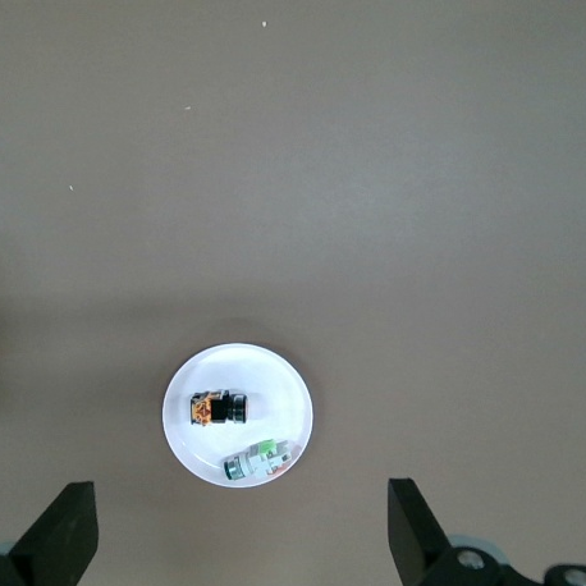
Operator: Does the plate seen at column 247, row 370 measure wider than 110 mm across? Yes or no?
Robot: yes
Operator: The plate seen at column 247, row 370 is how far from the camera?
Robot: Maybe 612 mm.
